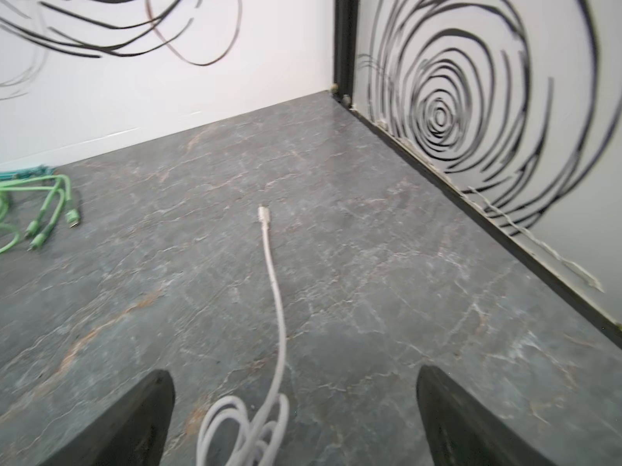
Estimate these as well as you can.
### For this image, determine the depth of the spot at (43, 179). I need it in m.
Depth: 0.322 meters.

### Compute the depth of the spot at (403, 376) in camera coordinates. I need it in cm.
Close to 16.5 centimeters.

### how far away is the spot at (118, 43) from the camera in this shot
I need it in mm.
I'd say 332 millimeters.

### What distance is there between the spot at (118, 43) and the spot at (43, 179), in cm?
The distance is about 19.7 centimeters.

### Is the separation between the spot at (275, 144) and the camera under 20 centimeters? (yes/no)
no

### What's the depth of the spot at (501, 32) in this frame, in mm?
Close to 236 millimeters.

